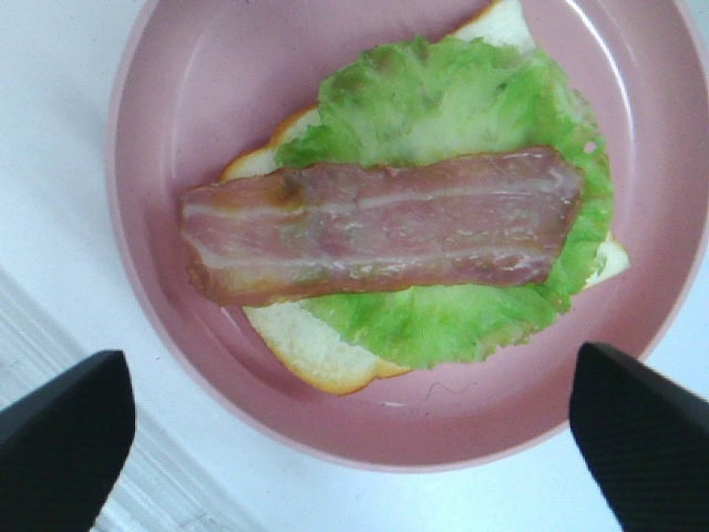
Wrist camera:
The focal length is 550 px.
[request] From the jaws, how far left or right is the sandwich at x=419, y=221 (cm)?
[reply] 2.3 cm to the right
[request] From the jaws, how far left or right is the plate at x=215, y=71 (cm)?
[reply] 4.6 cm to the left
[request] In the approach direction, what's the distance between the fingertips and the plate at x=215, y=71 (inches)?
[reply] 4.0 in
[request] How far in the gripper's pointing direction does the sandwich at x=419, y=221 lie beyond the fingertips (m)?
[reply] 0.064 m
